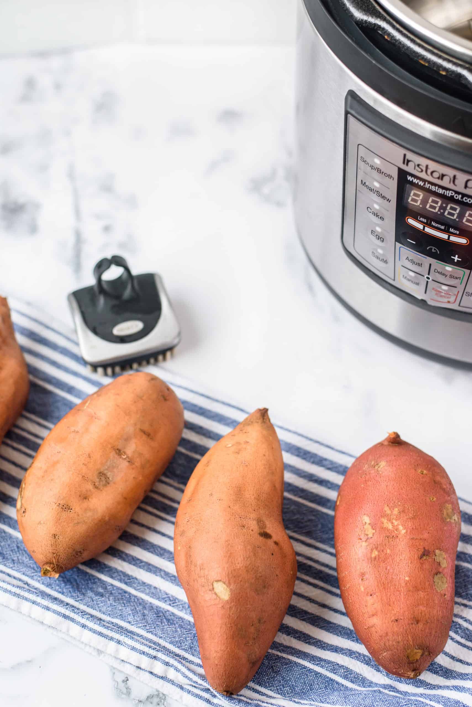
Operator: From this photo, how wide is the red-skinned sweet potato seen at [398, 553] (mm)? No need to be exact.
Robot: approximately 65 millimeters
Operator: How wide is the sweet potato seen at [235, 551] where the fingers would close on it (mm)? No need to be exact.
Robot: approximately 67 millimeters
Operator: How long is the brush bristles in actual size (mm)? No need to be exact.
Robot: approximately 56 millimeters
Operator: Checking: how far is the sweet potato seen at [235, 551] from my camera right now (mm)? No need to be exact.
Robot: approximately 592 millimeters
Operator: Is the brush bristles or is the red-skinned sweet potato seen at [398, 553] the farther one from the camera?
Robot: the brush bristles
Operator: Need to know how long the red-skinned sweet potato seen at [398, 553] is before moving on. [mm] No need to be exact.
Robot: approximately 133 millimeters
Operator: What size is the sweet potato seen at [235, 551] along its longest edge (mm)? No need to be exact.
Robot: approximately 155 millimeters
